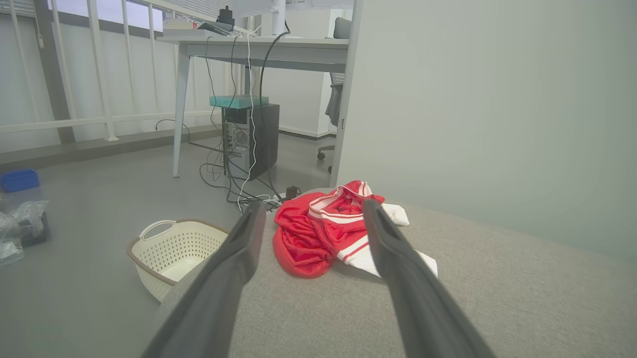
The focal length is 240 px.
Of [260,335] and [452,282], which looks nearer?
[260,335]

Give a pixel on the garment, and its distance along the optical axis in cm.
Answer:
(318, 231), 34.6 cm

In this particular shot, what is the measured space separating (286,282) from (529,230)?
79.0cm

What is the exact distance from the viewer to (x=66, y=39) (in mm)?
1447

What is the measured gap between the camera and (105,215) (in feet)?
3.43

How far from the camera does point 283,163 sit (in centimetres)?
206.9

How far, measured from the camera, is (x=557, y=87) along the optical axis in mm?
595

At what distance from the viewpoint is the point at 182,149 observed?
2.09m

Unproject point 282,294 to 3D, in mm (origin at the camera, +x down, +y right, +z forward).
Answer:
(123, -42, 290)

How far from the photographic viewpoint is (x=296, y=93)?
296.7 cm

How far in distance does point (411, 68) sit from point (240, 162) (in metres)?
1.13

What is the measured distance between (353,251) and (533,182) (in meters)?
0.68

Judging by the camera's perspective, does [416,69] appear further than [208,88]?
No

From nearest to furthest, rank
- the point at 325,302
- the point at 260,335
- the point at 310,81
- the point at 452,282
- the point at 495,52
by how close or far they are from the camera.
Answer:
1. the point at 260,335
2. the point at 325,302
3. the point at 452,282
4. the point at 495,52
5. the point at 310,81

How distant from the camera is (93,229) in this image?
0.94 m

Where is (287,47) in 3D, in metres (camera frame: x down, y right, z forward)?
(-0.552, -0.117, 0.935)

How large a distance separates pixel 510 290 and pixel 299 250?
0.28 m

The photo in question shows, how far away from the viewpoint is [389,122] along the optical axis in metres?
0.80
